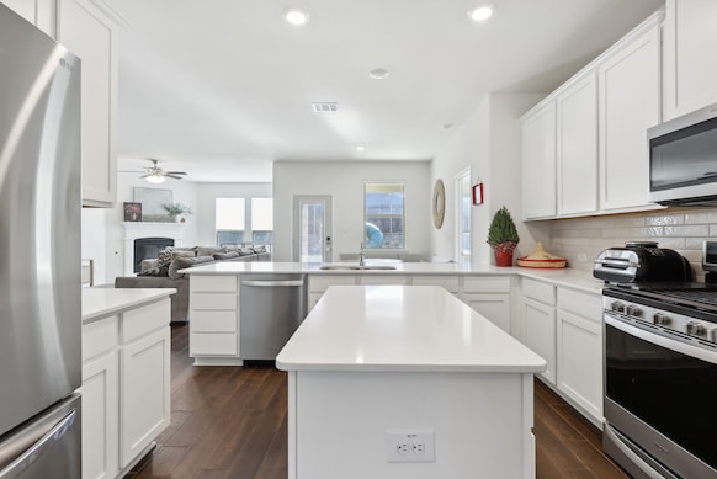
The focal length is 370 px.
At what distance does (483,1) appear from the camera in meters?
2.33

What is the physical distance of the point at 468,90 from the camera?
3.76 meters

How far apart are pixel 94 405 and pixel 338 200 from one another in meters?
6.19

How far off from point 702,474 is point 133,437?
7.91ft

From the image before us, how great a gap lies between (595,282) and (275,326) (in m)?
2.57

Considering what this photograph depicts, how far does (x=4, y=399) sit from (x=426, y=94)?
3.91m

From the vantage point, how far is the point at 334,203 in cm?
746

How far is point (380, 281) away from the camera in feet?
11.1

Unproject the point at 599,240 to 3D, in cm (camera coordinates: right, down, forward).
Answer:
(196, 1, 297)

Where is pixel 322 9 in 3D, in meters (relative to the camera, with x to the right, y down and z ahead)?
(-0.24, -1.51, 2.42)

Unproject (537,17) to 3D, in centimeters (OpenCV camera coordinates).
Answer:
(122, -151, 250)

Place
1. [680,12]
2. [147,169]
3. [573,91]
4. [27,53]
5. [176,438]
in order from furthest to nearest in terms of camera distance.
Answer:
[147,169] → [573,91] → [176,438] → [680,12] → [27,53]

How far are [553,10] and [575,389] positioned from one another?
2485 millimetres

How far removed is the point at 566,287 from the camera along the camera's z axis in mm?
2407

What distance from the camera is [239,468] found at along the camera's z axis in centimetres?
186

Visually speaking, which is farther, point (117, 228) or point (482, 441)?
point (117, 228)

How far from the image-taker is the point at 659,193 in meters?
1.88

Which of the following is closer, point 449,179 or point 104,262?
point 449,179

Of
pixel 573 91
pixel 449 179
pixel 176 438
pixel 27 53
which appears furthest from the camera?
pixel 449 179

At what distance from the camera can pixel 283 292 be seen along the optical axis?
338 cm

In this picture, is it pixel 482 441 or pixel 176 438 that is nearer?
pixel 482 441

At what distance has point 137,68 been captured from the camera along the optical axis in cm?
330

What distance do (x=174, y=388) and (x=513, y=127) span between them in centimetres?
398
